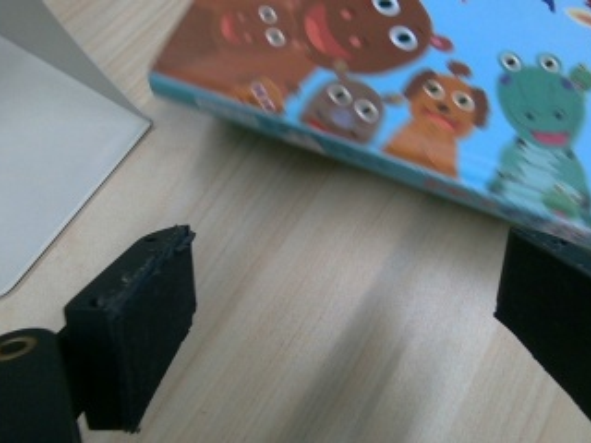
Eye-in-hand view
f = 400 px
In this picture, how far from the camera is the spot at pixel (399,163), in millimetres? 121
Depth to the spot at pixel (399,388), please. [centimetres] 13.4
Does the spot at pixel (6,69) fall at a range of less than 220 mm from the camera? Yes.
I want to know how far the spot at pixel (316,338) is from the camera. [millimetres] 138
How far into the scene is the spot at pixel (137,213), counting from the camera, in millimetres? 149
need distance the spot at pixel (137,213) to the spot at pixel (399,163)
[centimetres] 9.5
